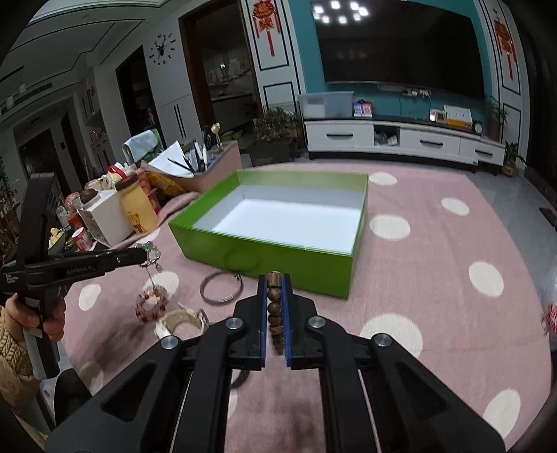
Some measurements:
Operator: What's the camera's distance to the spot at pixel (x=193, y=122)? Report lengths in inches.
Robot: about 96.6 inches
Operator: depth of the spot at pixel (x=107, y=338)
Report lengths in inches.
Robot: about 8.4 inches
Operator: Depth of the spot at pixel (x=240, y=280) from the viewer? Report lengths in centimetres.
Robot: about 28.4 centimetres
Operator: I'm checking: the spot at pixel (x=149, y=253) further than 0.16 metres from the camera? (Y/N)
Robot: Y
